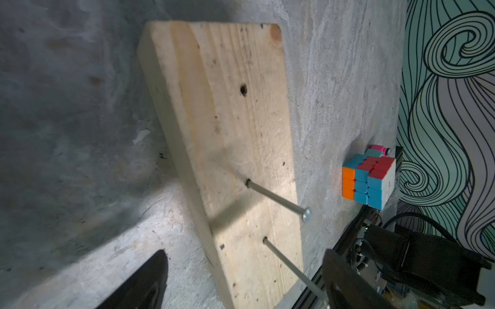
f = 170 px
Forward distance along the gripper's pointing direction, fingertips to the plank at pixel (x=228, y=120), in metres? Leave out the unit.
0.028
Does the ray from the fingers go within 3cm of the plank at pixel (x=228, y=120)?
No.
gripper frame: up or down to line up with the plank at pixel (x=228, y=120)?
up
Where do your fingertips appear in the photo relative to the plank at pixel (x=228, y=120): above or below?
Below.
